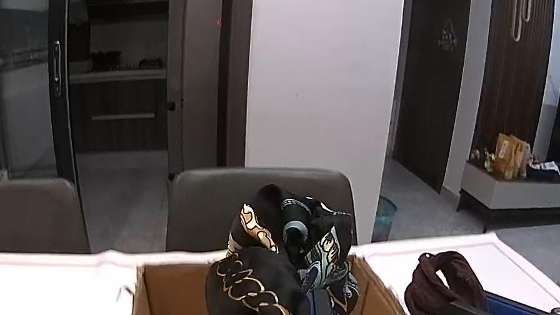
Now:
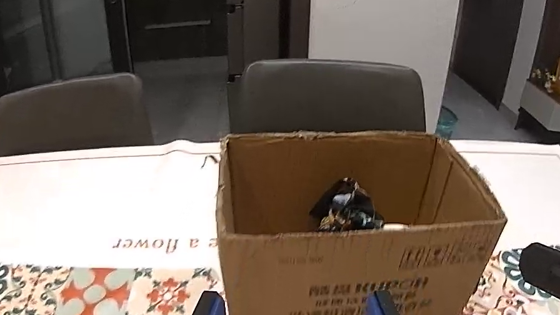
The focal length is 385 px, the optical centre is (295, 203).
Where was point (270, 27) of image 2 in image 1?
[208, 124]
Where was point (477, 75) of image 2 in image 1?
[417, 160]
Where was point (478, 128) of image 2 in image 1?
[419, 213]
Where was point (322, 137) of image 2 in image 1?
hidden
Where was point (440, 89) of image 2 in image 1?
[377, 181]
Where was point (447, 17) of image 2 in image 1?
[382, 110]
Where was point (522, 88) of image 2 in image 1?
[462, 170]
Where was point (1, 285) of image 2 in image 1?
out of view
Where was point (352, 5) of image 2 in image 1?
[288, 103]
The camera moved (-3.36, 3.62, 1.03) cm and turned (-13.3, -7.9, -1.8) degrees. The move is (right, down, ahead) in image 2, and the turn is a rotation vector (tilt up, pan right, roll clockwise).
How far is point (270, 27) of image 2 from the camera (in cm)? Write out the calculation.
In image 1: (208, 124)
Lens distortion: too large to triangulate
Depth ≈ 148.1 cm
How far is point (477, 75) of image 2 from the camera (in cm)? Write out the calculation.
In image 1: (417, 160)
Lens distortion: too large to triangulate
Depth ≈ 299.8 cm
